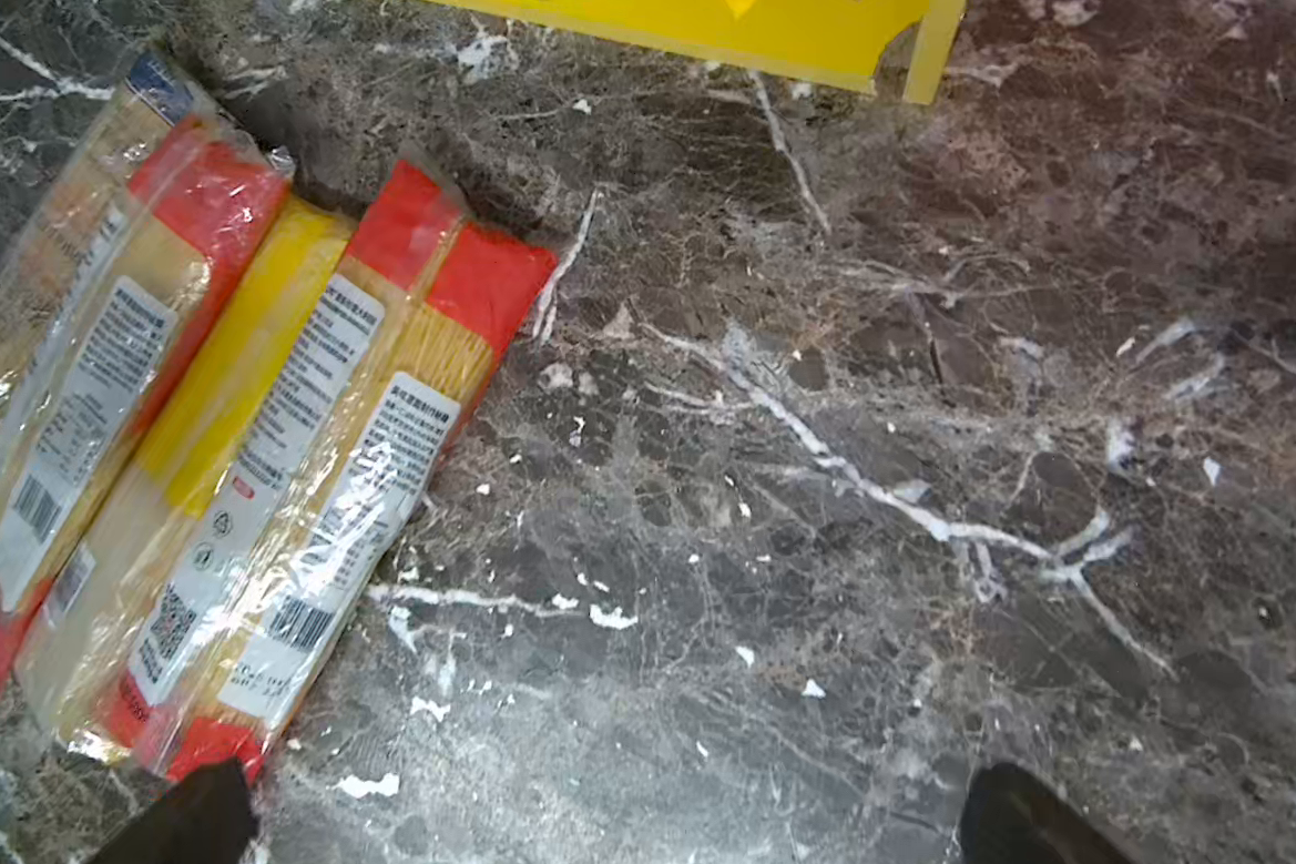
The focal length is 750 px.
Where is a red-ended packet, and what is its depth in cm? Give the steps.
Location: (177, 241)
Edges: (27, 370), (140, 435)
Span in the image = sqrt((140 - 27)^2 + (435 - 370)^2) = 130 px
Physical span: about 6.6 cm
Distance = focal length * physical span / span in the image = 750 * 6.6 / 130 = 38.1 cm
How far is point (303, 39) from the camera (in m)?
0.408
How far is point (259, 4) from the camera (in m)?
0.418
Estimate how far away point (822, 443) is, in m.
0.309
